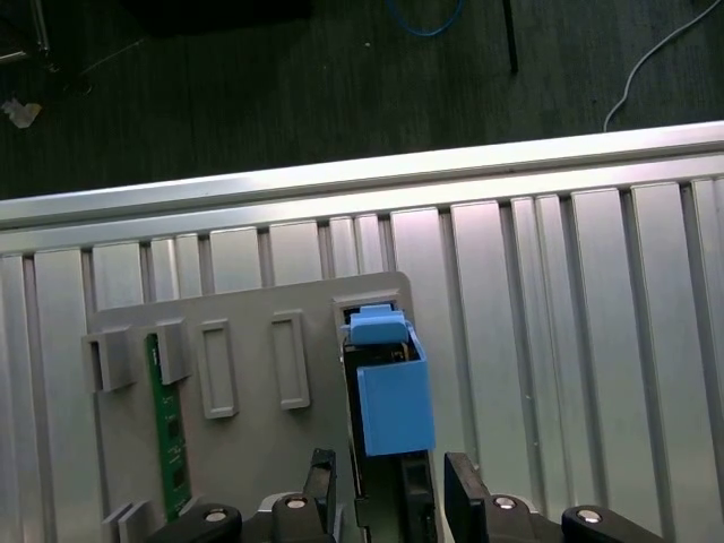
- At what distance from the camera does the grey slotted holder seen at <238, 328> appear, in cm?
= 28.2
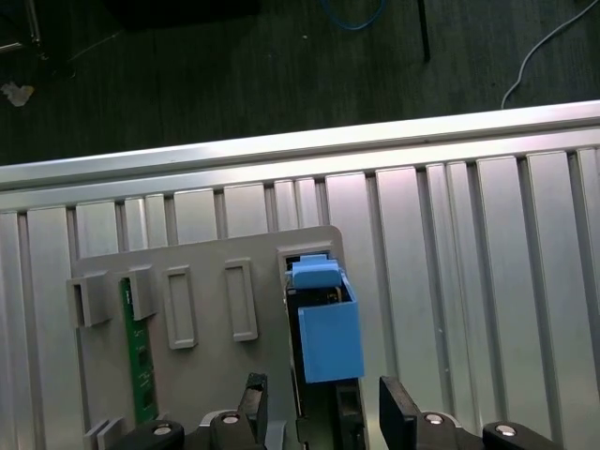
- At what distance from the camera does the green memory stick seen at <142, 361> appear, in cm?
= 26.4
